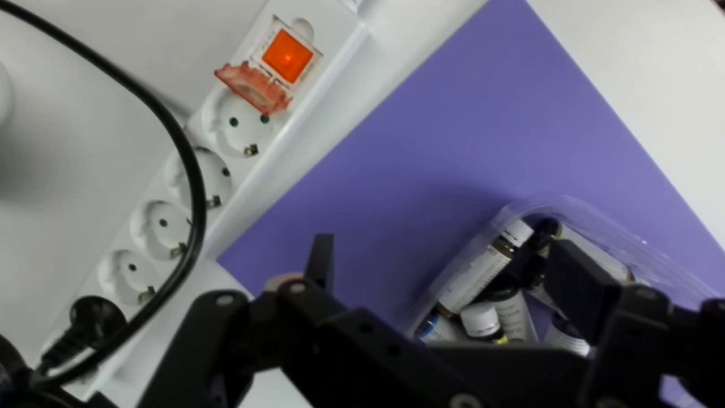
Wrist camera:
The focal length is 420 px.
Quick one: is the lid located at (479, 318) under 5 centimeters wide? True or false? Answer: True.
How far off is the lid located at (479, 318) from whoever took this picture in cm? Tell me briefly. Answer: Depth: 25.7 centimeters.
